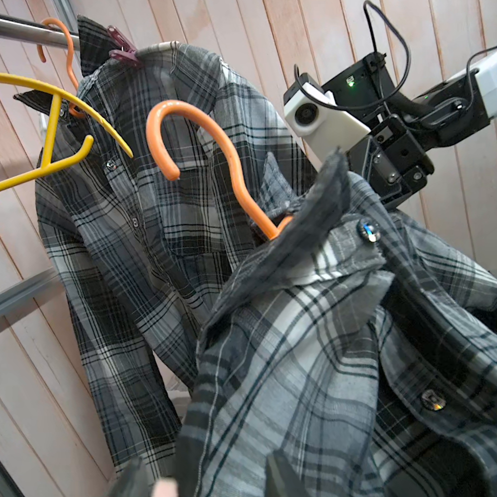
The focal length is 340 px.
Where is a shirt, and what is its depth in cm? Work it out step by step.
Position in the image: (147, 241)
Endpoints: (107, 441), (209, 52)
Apparent span = √((209 − 107)² + (441 − 52)²) = 402 px
Physical span ≈ 51.0 cm
Depth = focal length × physical span / apparent span = 340 × 51.0 / 402 = 43.1 cm
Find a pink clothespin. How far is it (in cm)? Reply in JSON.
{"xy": [123, 54], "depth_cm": 37.6}
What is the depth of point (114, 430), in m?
0.510
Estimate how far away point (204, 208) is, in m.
0.451
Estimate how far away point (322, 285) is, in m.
0.162
